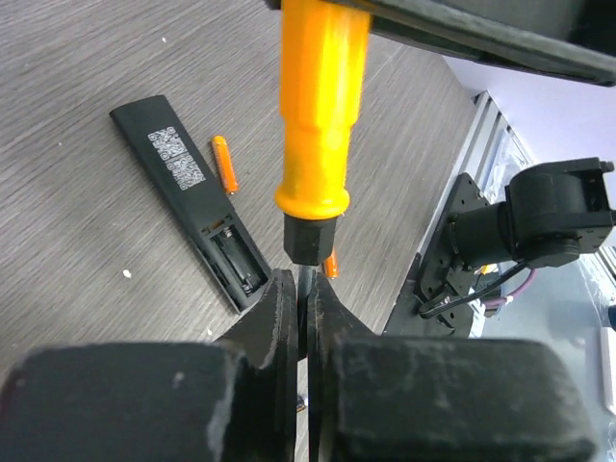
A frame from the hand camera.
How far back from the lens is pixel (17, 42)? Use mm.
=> 216 millimetres
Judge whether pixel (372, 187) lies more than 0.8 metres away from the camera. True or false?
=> False
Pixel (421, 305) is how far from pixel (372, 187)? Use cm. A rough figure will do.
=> 13 centimetres
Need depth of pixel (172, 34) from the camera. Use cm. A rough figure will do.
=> 28 centimetres
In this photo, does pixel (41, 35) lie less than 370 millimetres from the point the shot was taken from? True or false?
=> True
